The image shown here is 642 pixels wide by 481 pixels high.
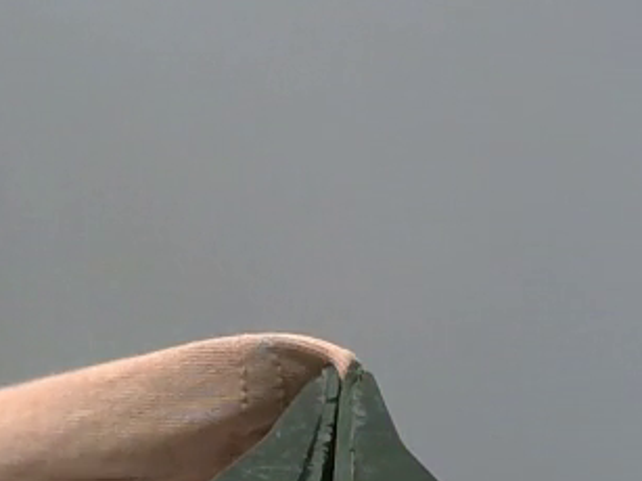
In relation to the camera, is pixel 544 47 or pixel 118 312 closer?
pixel 544 47

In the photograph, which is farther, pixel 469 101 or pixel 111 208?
pixel 111 208

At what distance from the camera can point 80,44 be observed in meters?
0.809

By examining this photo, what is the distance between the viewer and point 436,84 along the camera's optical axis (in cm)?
69.0

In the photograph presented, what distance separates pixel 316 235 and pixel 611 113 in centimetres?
28.4

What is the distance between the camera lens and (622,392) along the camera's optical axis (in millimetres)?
709

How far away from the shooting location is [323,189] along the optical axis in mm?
758

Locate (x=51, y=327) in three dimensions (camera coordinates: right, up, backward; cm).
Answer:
(-29.9, -9.7, -93.0)

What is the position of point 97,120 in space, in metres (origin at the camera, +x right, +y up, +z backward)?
(-0.218, 0.117, -0.826)

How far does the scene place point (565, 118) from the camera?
65.9 cm

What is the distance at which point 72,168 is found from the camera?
0.855 m

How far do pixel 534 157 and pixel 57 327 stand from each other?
556mm

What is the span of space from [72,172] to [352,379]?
2.534ft

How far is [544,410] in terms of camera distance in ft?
2.436

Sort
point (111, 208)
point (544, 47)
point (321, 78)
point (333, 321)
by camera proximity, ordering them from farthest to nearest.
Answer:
point (111, 208)
point (333, 321)
point (321, 78)
point (544, 47)

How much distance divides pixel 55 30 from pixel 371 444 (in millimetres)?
790

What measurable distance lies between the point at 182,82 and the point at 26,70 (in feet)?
0.581

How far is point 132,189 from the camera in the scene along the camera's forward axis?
83.4cm

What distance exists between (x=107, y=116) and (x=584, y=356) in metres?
0.505

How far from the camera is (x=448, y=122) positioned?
2.284 feet

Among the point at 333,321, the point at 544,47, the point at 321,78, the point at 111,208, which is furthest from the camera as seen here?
the point at 111,208

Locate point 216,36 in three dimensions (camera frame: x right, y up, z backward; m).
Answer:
(-0.092, 0.181, -0.752)
